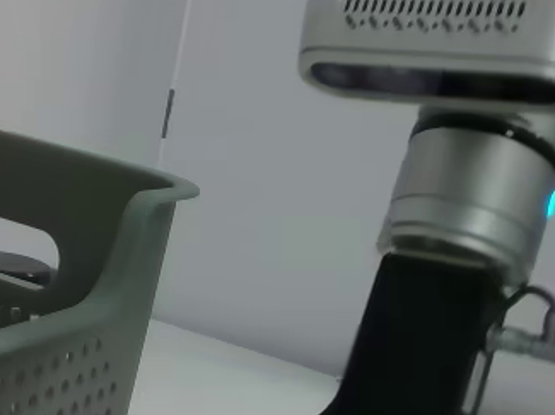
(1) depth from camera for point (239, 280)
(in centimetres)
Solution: About 89.8 cm
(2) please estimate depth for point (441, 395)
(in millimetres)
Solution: About 299 mm
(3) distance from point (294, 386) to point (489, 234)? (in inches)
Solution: About 20.4 in
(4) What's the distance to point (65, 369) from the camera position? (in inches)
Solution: About 13.0 in
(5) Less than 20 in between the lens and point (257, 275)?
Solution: Nope
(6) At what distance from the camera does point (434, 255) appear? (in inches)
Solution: About 12.3 in
